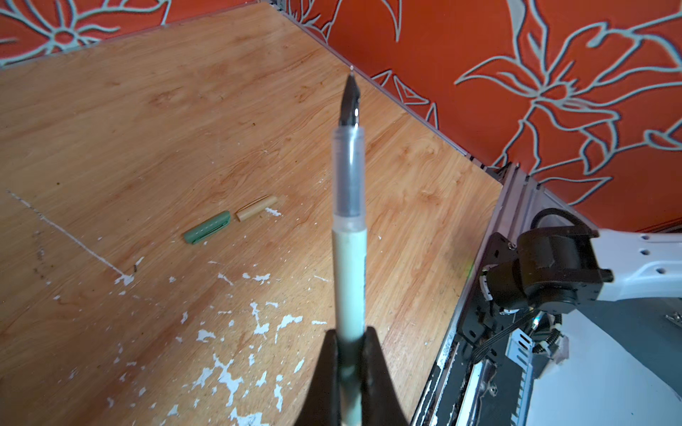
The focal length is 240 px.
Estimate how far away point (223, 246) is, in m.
0.31
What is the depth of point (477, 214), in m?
0.46
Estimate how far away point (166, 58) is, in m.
0.43
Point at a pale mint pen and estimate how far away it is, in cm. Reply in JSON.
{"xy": [349, 229], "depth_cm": 7.9}
